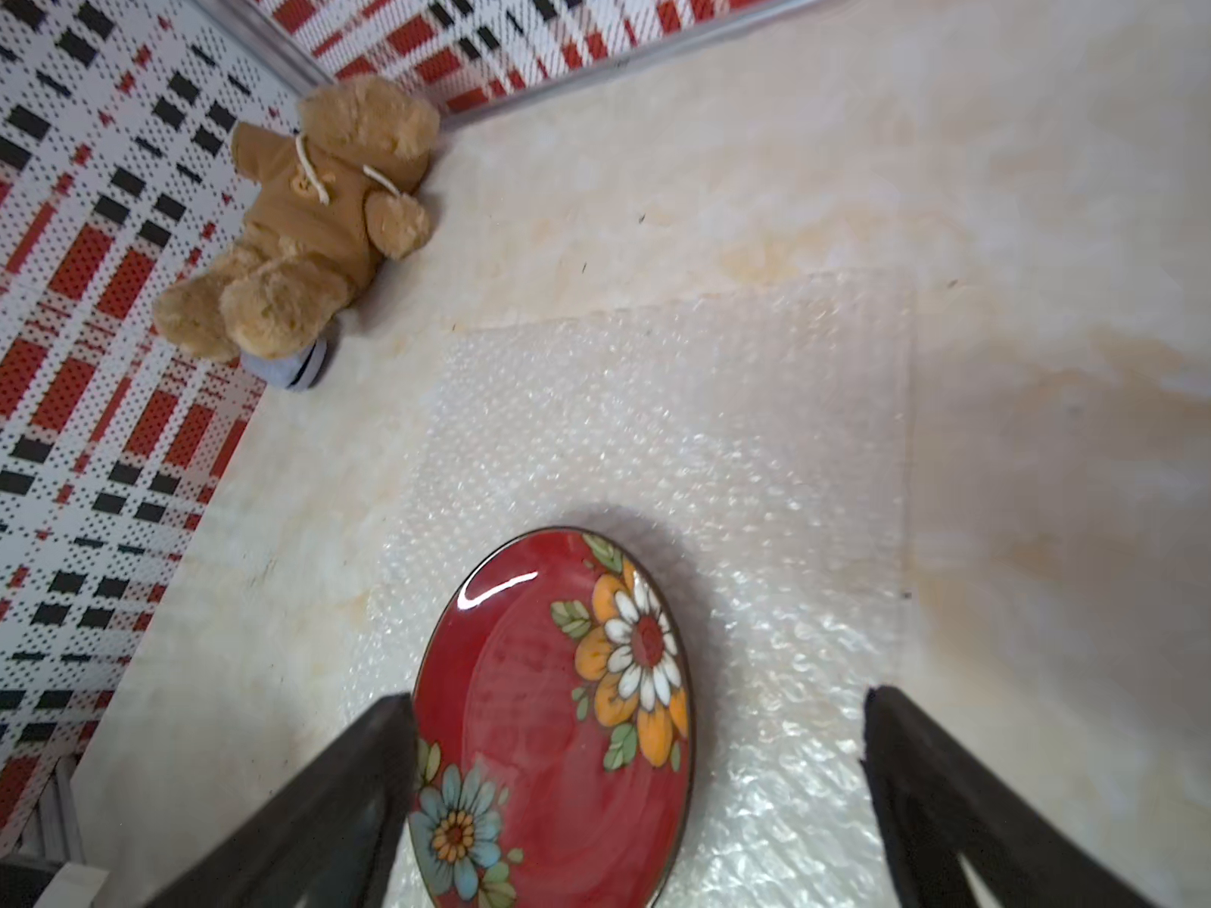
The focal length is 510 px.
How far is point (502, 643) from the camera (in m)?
0.262
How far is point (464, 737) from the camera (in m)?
0.253
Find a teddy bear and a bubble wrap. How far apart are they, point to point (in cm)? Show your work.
Teddy bear: at (336, 216), depth ≈ 47.1 cm
Bubble wrap: at (699, 430), depth ≈ 25.1 cm
Offset in the image plane ≈ 36.1 cm
Depth offset = 47.1 - 25.1 = 22.0 cm
Total distance = √(offset in the image plane² + depth offset²) = √(36.1² + 22.0²) = 42.3 cm
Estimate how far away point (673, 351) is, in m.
0.278
